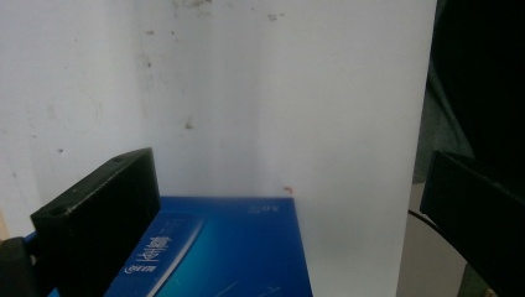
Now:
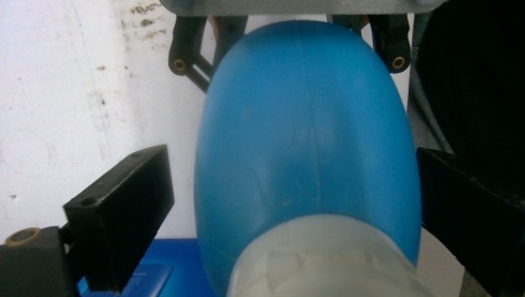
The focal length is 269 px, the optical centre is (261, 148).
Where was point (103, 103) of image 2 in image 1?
[149, 65]
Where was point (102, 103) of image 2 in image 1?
[148, 65]
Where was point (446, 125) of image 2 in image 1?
[458, 104]
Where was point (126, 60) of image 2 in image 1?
[173, 25]
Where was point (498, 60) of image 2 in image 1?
[511, 39]
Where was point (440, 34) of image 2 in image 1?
[457, 17]
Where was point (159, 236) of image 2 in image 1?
[190, 194]
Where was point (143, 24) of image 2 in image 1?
out of view
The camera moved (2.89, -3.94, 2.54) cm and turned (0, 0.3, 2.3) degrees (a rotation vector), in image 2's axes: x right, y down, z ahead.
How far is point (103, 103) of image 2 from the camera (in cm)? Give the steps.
In image 1: (149, 65)
Lens distortion: small
Without the rotation = (149, 65) rotated by (0, -0.3, -2.3) degrees = (144, 69)
Disparity in x = 144 − 103 = 41 px
Pixels from centre = 144 − 261 = -117 px
Depth = (focal length × move right − pixels from centre × move ahead) ÷ disparity = (269 × 2.89 − (-117) × 2.54) ÷ 41 = (777.41 − (-297.18)) ÷ 41 = 1074.59 ÷ 41 = 26.2 cm
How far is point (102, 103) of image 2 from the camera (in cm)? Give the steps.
In image 1: (148, 65)
Lens distortion: small
Without the rotation = (148, 65) rotated by (0, -0.3, -2.3) degrees = (143, 69)
Disparity in x = 143 − 102 = 41 px
Pixels from centre = 143 − 261 = -118 px
Depth = (focal length × move right − pixels from centre × move ahead) ÷ disparity = (269 × 2.89 − (-118) × 2.54) ÷ 41 = (777.41 − (-299.72)) ÷ 41 = 1077.13 ÷ 41 = 26.3 cm
